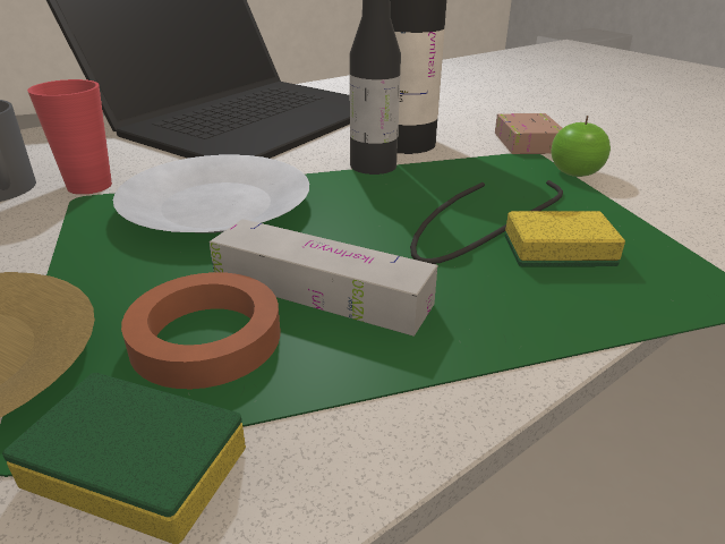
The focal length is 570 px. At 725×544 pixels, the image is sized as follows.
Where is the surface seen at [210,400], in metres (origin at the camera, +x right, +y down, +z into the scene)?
(-0.100, 0.085, 0.381)

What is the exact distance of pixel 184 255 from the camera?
0.542m

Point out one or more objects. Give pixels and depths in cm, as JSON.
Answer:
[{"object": "box", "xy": [527, 133], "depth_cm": 76.6}, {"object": "cup", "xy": [75, 132], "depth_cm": 61.8}, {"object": "sponge", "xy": [129, 455], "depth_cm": 30.7}]

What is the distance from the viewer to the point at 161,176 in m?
0.662

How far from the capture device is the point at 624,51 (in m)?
1.418

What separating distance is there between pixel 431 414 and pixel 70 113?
1.614 ft

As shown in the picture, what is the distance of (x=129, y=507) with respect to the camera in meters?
0.289

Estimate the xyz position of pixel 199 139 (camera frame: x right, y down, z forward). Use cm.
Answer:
(-22.1, -17.9, 78.6)

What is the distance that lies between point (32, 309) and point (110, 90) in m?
0.479

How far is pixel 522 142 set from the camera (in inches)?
30.41

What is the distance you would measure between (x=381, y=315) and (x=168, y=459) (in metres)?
0.193

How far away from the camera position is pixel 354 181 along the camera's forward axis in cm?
69.5

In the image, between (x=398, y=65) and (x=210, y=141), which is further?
(x=210, y=141)

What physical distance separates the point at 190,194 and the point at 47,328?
0.835 feet

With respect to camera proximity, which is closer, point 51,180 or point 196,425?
point 196,425

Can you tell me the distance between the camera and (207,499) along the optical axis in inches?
12.26

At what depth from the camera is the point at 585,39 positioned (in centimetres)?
245.4

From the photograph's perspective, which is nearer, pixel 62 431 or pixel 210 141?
pixel 62 431
